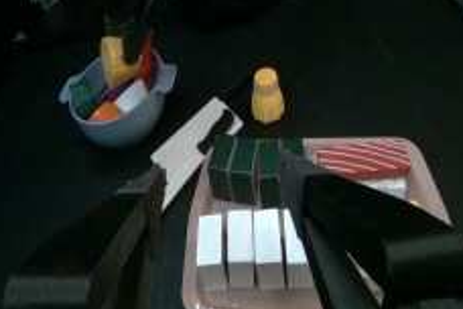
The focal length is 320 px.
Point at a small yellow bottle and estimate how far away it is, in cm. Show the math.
Position in the image: (267, 94)
Opposite edges: (252, 95), (283, 95)
Size in the image = 283 - 252 = 31 px
Actual size ≈ 3.6 cm
Distance = focal length × actual size / size in the image = 320 × 3.6 / 31 = 37.2 cm
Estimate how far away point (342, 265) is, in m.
0.111
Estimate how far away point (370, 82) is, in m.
0.388
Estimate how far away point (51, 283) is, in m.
0.072
